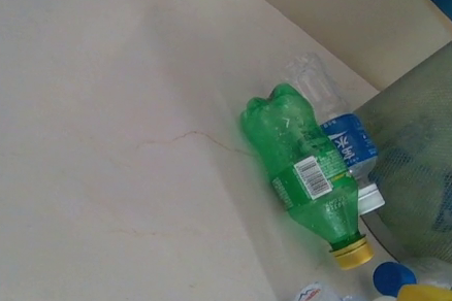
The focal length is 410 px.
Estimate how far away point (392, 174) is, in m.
0.391
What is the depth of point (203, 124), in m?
0.348
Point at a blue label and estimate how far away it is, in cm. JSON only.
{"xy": [346, 132], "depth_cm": 36.4}
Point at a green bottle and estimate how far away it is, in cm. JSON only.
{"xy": [310, 177], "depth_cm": 31.6}
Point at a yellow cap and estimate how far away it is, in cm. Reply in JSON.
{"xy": [358, 253], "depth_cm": 31.7}
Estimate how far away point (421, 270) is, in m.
0.360
